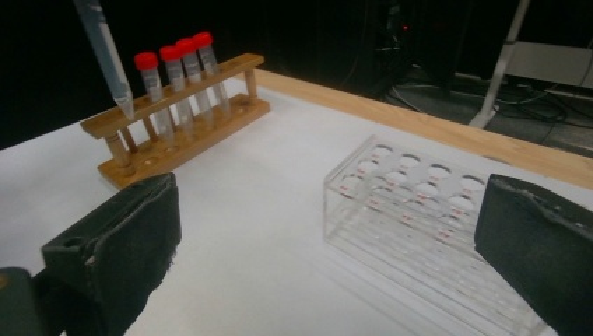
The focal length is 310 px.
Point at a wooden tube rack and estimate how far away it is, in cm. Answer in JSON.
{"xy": [143, 160], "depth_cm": 36.9}
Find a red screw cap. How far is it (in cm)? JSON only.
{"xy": [144, 59], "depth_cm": 31.0}
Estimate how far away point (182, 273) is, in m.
0.26
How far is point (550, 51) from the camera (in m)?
1.27
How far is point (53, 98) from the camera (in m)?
0.90
